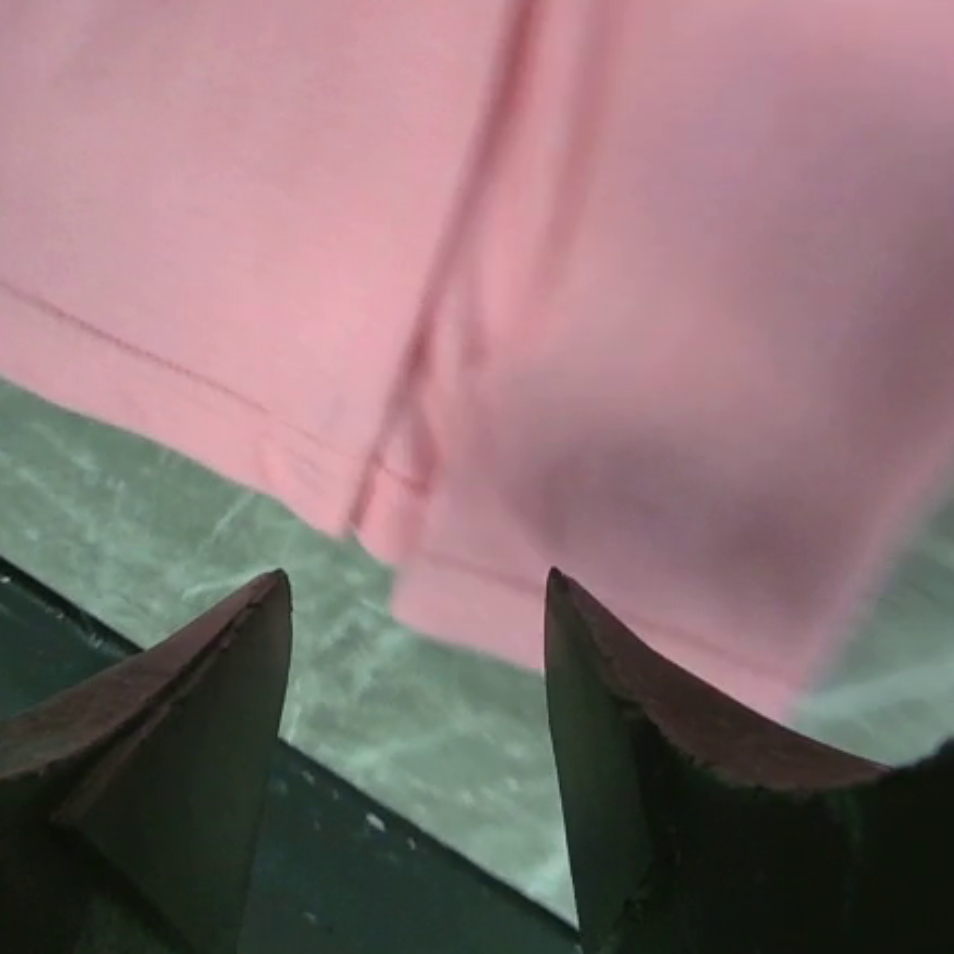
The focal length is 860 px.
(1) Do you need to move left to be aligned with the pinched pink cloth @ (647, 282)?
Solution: Nope
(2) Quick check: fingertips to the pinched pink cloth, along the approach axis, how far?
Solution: 5.5 cm
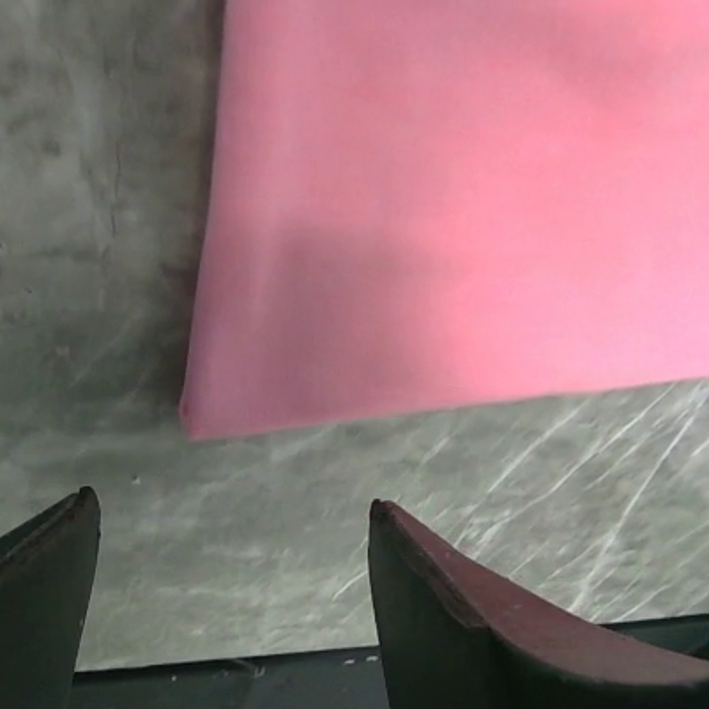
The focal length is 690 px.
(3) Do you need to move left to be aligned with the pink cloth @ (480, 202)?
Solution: Nope
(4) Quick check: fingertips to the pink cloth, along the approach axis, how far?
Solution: 6.0 cm
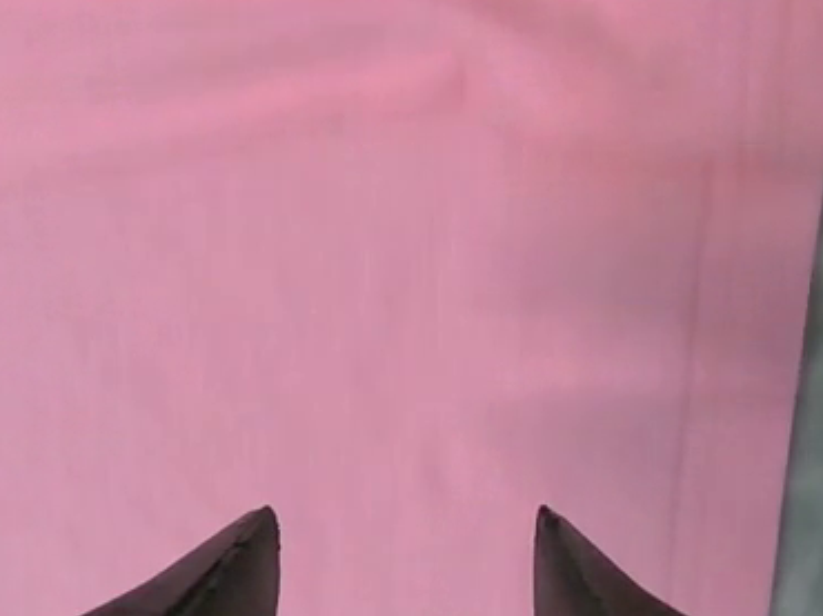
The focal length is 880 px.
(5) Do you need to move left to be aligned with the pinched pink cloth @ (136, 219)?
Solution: Yep
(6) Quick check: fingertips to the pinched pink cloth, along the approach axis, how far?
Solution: 10.4 cm
